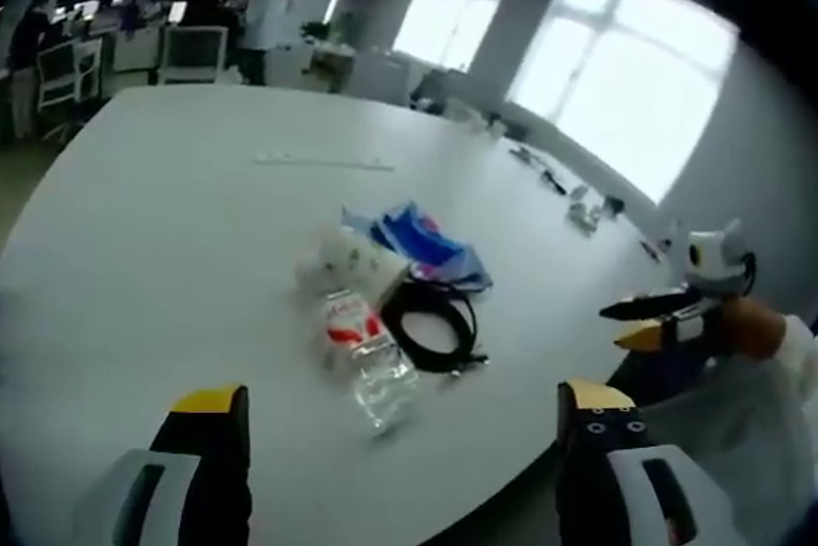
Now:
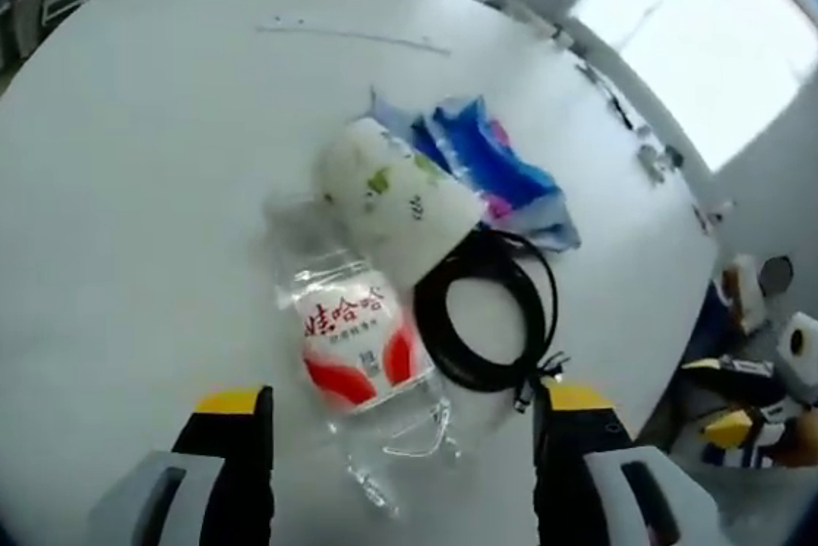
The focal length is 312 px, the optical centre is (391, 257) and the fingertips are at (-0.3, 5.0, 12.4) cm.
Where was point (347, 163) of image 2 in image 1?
[336, 246]
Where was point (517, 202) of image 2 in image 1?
[439, 264]
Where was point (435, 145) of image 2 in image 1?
[385, 237]
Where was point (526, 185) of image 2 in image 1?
[445, 252]
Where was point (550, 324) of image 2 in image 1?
[473, 332]
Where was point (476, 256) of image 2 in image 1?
[416, 300]
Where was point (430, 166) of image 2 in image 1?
[380, 246]
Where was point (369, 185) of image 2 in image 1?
[349, 257]
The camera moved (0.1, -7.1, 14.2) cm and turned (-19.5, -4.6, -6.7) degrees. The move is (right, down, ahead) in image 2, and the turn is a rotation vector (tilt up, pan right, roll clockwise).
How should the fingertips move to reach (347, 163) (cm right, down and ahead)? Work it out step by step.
Match in image 1: (336, 246)
Lens distortion: too large to triangulate
Depth: about 15.0 cm
Right of the camera: about -2.2 cm
Down from the camera: about -4.7 cm
Offset = (right, down, depth) - fingertips = (-2.2, -4.7, 15.0) - (-0.3, 5.0, 12.4) = (-1.9, -9.7, 2.6) cm
Between the fingers? no
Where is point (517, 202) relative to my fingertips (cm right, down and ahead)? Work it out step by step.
Match in image 1: (439, 264)
Lens distortion: too large to triangulate
Depth: about 23.0 cm
Right of the camera: about 9.9 cm
Down from the camera: about -4.3 cm
Offset = (right, down, depth) - fingertips = (9.9, -4.3, 23.0) - (-0.3, 5.0, 12.4) = (10.2, -9.3, 10.6) cm
Between the fingers? no
